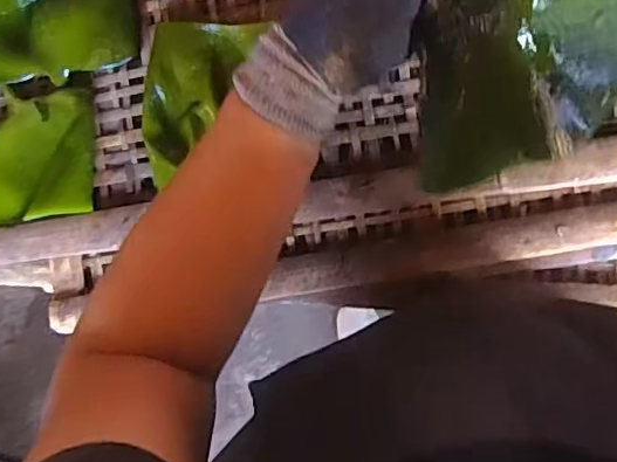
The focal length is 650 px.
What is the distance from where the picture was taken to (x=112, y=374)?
348 millimetres

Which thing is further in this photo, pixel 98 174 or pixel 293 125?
pixel 98 174

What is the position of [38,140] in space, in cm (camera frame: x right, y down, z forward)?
(-24.3, -8.4, 58.7)

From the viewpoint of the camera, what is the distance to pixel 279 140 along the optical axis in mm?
370

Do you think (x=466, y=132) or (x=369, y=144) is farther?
(x=369, y=144)

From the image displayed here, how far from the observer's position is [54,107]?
59.3 centimetres

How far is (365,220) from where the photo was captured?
621 mm

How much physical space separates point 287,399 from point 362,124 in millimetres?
315

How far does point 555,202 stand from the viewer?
1.958ft

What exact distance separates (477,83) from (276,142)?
139 mm

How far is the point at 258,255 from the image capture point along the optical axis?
38.7cm

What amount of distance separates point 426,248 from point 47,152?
36.1 cm

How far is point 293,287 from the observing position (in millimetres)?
629

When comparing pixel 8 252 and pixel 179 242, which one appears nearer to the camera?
pixel 179 242

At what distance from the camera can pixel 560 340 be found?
0.978 feet

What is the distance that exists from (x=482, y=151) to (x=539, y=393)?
19.8cm

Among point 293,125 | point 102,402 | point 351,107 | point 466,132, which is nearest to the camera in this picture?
point 102,402

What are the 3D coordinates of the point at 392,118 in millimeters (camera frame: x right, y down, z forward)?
(74, -100, 561)

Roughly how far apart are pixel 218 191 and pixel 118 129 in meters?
0.27

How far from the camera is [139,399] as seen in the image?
0.34 metres

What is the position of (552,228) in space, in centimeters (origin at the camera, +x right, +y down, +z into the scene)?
(22.1, -0.5, 59.3)

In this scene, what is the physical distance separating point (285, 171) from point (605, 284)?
41.4 centimetres

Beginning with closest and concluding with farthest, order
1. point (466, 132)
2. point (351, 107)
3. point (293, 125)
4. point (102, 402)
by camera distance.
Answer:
1. point (102, 402)
2. point (293, 125)
3. point (466, 132)
4. point (351, 107)
